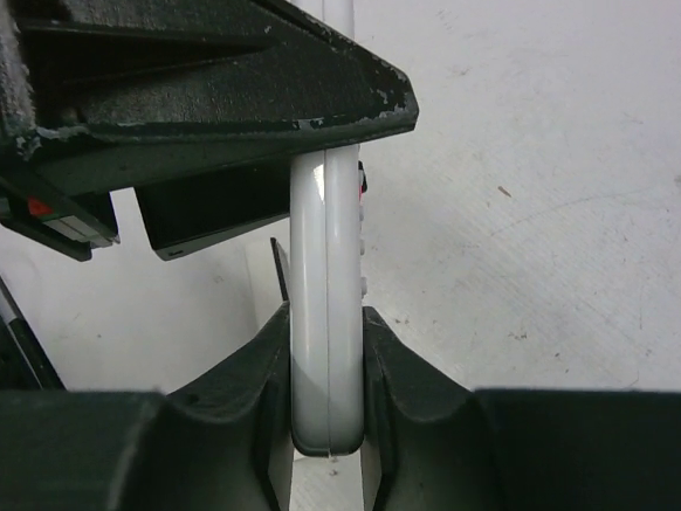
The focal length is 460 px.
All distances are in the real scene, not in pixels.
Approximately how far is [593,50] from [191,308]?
40.0cm

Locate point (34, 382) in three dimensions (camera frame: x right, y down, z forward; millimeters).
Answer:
(-228, 95, 337)

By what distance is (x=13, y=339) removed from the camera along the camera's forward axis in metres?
0.355

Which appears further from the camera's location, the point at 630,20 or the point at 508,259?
the point at 630,20

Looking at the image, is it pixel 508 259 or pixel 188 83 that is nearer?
pixel 188 83

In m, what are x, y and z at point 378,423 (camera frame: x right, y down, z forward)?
(0.008, 0.033, 0.091)

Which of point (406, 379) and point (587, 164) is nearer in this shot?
point (406, 379)

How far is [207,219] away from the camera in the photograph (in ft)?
0.517

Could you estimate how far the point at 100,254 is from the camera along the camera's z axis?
14.95 inches

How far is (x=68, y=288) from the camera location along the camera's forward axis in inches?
14.58

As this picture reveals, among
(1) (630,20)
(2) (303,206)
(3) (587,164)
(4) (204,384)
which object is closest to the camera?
(4) (204,384)

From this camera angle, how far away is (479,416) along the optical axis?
40 millimetres

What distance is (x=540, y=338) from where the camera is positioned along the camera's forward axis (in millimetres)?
308

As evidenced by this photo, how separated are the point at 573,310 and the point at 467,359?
0.264 feet

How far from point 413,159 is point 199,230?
0.833 feet

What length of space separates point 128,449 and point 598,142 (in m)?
0.407

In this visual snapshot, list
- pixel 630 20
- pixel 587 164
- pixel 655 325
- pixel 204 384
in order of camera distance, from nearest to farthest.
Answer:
pixel 204 384
pixel 655 325
pixel 587 164
pixel 630 20

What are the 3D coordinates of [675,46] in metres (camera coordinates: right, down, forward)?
(0.284, -0.177, 0.389)

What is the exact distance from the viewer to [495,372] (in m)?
0.302

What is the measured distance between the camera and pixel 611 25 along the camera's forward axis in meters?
0.407

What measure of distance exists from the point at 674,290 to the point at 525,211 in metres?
0.110

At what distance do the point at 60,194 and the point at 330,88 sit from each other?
6.1 cm

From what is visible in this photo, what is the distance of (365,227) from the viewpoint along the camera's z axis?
0.358 metres
